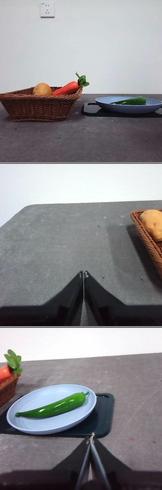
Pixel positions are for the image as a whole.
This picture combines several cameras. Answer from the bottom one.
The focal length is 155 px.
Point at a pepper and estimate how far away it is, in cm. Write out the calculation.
Pixel: (54, 406)
Endpoints: (26, 417), (85, 397)
Span in the image = √((85 - 26)² + (417 - 397)²) = 62 px
Real span ≈ 13.9 cm
Depth = focal length × real span / span in the image = 155 × 13.9 / 62 = 34.8 cm
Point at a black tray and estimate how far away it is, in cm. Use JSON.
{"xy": [103, 417], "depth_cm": 33.9}
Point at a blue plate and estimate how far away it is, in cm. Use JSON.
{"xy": [36, 426], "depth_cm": 33.3}
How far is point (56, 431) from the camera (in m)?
0.295
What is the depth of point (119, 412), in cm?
35.3
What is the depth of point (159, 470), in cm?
22.7
